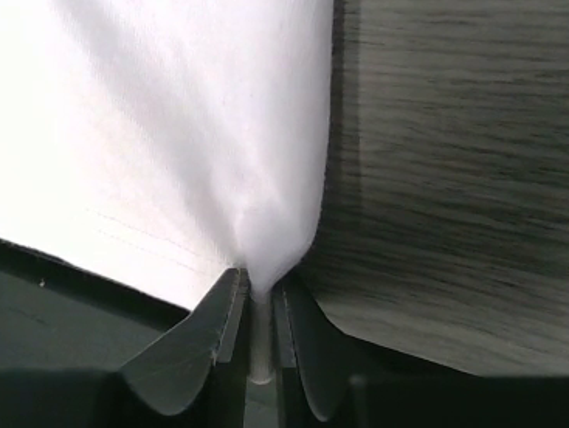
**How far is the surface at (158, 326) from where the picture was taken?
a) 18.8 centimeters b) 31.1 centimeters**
a

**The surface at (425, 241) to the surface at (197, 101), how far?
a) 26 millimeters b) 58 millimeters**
b

